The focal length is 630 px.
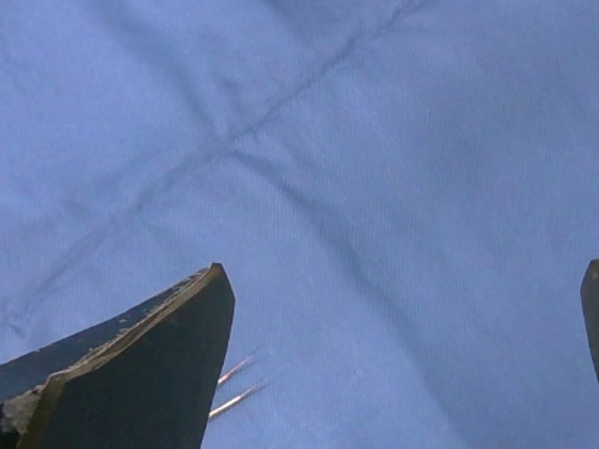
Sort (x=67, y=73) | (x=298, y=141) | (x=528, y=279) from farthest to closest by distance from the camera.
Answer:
1. (x=67, y=73)
2. (x=298, y=141)
3. (x=528, y=279)

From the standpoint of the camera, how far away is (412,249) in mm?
274

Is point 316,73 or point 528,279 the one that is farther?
point 316,73

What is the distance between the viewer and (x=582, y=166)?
0.860 feet

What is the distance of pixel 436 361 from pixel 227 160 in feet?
0.429

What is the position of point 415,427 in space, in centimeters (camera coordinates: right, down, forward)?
(5.0, 8.7, 26.5)

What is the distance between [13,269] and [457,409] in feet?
0.690

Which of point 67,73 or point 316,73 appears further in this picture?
point 67,73

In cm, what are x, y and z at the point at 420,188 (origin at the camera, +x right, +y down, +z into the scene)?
(5.5, -1.6, 27.7)

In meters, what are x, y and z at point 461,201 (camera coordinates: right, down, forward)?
(0.072, -0.010, 0.272)

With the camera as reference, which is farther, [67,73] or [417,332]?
[67,73]

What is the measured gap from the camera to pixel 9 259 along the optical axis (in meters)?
0.315

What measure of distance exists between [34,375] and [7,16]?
29.1cm

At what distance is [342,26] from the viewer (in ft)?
0.965

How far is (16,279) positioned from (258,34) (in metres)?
0.158

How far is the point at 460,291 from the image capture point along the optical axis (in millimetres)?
268

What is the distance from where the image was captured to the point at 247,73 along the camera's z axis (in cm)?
30.1

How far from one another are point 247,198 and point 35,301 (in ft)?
0.351

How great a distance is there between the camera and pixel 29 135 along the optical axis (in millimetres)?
321

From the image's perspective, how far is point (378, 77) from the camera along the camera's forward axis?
28.7 centimetres

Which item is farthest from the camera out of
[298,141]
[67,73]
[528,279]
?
[67,73]

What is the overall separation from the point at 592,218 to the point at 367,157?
0.104 meters

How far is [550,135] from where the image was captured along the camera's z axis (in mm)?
267
